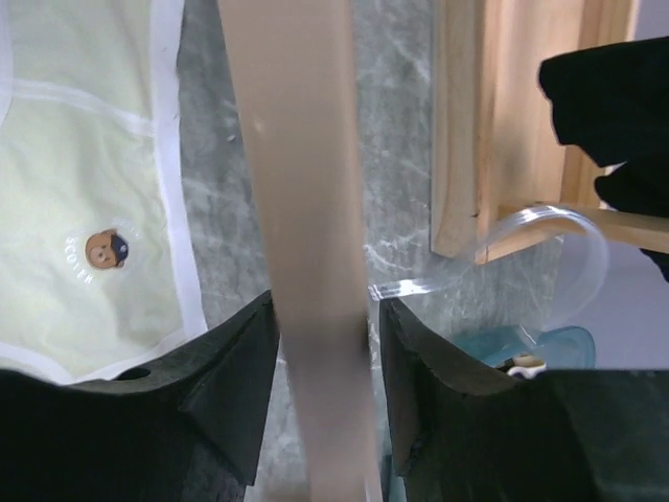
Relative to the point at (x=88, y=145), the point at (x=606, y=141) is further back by 74 mm.
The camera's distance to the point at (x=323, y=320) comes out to 126 mm.
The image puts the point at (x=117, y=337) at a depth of 245 mm.
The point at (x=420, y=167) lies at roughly 359 mm from the camera.
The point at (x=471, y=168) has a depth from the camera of 330 mm.
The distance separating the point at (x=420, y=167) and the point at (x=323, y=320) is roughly 262 mm.
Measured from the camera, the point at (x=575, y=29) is 432 mm away.
